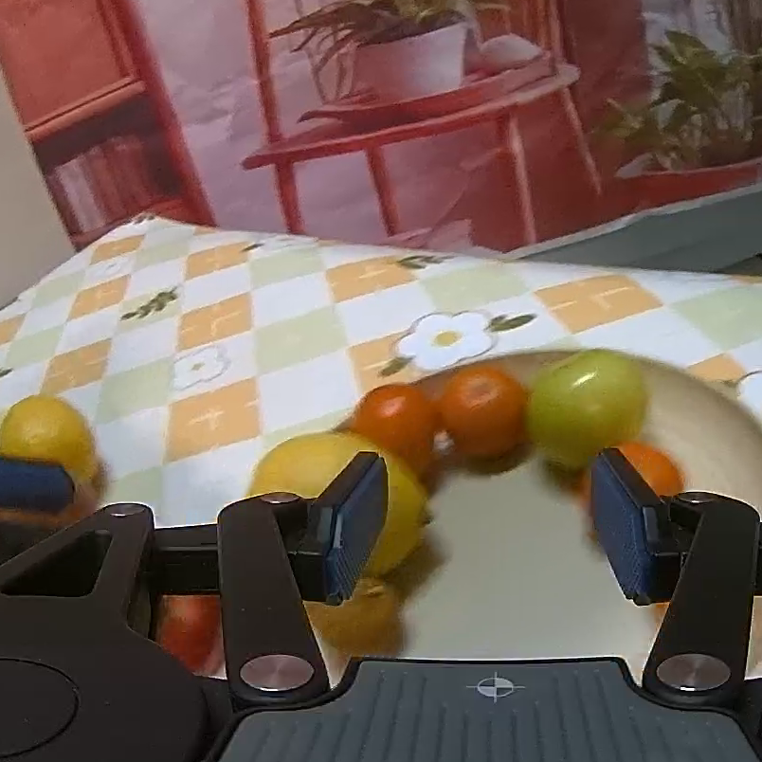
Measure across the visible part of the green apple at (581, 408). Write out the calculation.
Physical size ≈ 4.9 cm
Opposite edges: (530, 437), (642, 374)
Size in pixels = √((642 - 530)² + (437 - 374)²) = 129 px
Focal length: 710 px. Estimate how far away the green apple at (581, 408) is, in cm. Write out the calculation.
Distance from the camera = focal length · physical size / size in pixels = 710 · 4.9 / 129 = 27.0 cm
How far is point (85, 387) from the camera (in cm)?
41.3
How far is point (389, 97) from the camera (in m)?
0.896
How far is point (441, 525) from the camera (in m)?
0.265
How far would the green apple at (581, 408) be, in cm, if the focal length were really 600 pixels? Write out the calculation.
Distance from the camera = focal length · physical size / size in pixels = 600 · 4.9 / 129 = 22.8 cm
